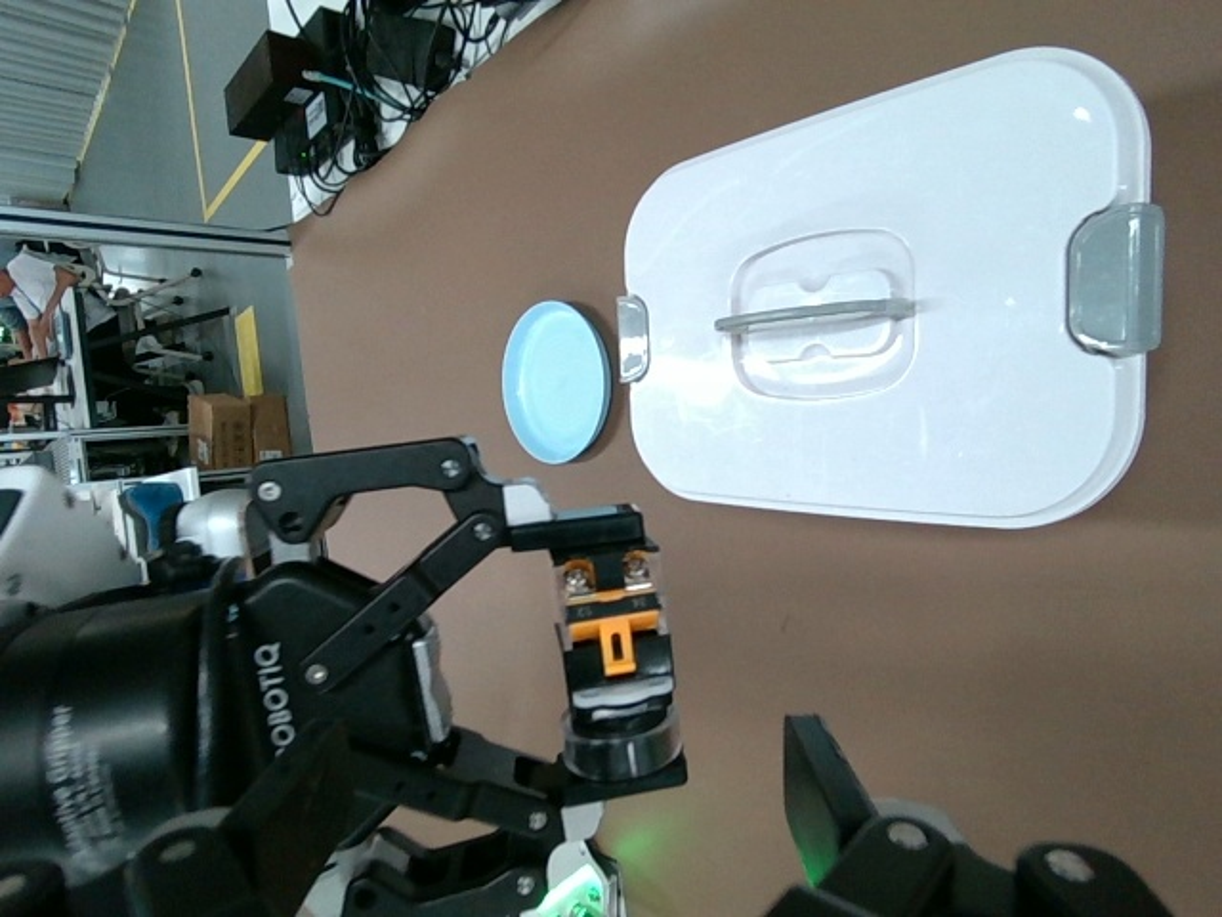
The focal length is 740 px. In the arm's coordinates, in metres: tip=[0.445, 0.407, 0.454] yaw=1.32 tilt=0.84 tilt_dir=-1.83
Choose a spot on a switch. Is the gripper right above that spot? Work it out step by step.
Switch: pixel (611, 660)
Spot straight below the gripper: (1119, 497)
Error right in the picture ≈ -0.019 m
Error up in the picture ≈ 0.002 m
Picture right, in the arm's axes = (cos(yaw), sin(yaw)) = (cos(1.32), sin(1.32)) = (0.248, 0.969)
Picture up, in the arm's axes = (-sin(yaw), cos(yaw)) = (-0.969, 0.248)
Move = error right × picture right + error up × picture up = -0.019 × (0.248, 0.969) + 0.002 × (-0.969, 0.248) = (-0.007, -0.018) m
Goal = tip + move = (0.445, 0.407) + (-0.007, -0.018) = (0.438, 0.389) m
Distance to move = √((-0.007)² + (-0.018)²) = 0.019 m
Lined up (within 0.02 m)? 0.019 < 0.02, so yes
